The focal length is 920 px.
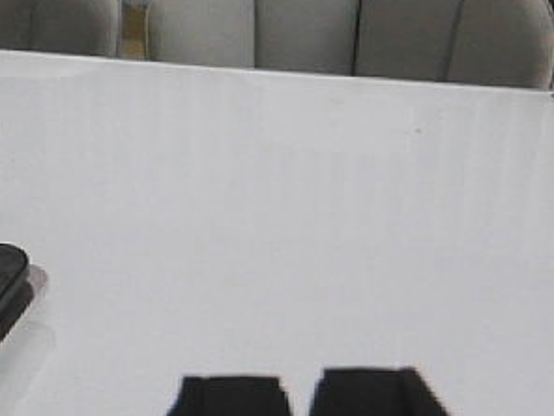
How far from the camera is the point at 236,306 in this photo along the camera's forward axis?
500 mm

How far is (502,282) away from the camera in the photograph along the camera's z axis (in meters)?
0.54

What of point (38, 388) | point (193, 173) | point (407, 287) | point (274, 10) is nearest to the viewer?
point (38, 388)

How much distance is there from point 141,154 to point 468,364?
0.32 m

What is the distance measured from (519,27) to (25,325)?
73.9cm

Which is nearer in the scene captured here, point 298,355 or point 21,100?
point 298,355

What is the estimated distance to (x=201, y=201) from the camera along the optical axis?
0.62m

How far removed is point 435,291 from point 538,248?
9.4 centimetres

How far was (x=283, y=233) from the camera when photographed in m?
0.58

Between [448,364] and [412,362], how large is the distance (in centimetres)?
1.8

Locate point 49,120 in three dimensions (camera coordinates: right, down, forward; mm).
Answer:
(-184, -70, 745)

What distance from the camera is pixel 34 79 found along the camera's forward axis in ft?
2.75

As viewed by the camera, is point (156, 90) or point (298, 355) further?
point (156, 90)

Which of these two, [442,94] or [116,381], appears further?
[442,94]

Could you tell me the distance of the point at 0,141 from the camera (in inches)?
27.54

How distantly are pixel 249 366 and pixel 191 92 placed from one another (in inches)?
16.46

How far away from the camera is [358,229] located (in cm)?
59.1

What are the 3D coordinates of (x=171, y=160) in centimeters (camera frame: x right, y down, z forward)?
(-7.8, -3.5, 68.0)

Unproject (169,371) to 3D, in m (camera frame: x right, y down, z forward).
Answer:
(-0.052, 0.079, 0.444)

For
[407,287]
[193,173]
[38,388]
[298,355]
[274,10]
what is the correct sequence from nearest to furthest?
[38,388] → [298,355] → [407,287] → [193,173] → [274,10]

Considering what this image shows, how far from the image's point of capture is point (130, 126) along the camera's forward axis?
29.13 inches

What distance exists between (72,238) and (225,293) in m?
0.11

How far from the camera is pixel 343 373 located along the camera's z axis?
0.12m
